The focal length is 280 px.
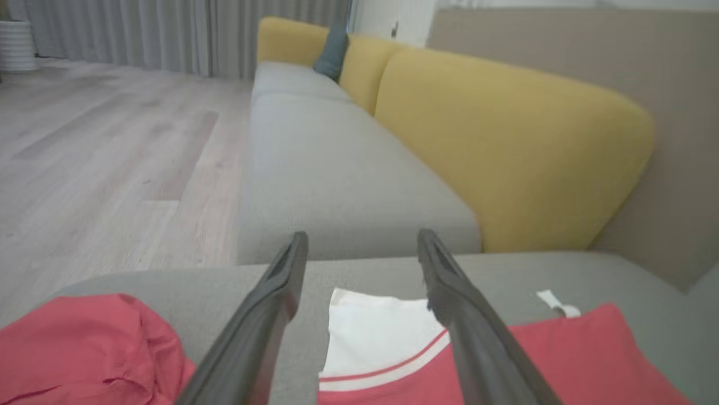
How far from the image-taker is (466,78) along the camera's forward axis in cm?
87.2

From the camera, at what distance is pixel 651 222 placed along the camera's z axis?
2.135ft

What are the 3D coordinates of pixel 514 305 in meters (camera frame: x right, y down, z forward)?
(0.220, 0.147, 0.385)

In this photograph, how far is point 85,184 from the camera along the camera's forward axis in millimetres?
1041

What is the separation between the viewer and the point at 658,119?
0.651 meters

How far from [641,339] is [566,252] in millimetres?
248

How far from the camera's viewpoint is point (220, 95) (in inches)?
97.38

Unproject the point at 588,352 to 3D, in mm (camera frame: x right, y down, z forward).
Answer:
(288, 187, 328)

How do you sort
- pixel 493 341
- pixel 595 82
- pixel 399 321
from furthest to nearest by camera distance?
pixel 595 82, pixel 399 321, pixel 493 341

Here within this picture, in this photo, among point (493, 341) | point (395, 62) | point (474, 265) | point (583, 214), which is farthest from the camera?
point (395, 62)

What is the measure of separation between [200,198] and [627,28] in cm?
148.1

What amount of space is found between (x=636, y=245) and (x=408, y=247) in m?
0.604

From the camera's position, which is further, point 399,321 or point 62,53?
point 62,53

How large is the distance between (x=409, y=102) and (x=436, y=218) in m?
0.700

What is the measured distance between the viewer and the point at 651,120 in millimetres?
600

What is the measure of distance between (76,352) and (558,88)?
0.874 metres

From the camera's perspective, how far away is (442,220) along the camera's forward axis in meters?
0.646

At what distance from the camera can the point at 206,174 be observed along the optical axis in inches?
50.60

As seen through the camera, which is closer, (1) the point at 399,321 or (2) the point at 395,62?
(1) the point at 399,321

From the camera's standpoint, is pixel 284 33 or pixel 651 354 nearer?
pixel 651 354

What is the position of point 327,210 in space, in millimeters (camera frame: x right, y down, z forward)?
(-64, 17, 566)

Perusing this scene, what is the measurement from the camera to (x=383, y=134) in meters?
1.097

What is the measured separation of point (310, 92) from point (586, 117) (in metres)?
1.230
